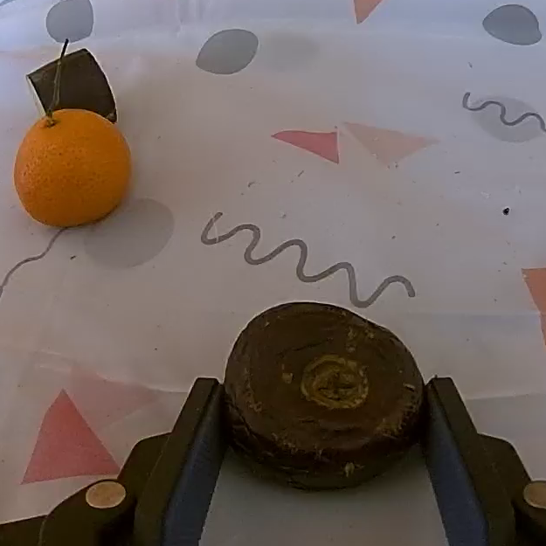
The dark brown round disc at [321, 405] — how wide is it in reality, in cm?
4.3 cm.
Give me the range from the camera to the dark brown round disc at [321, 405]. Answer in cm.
10.4 cm.
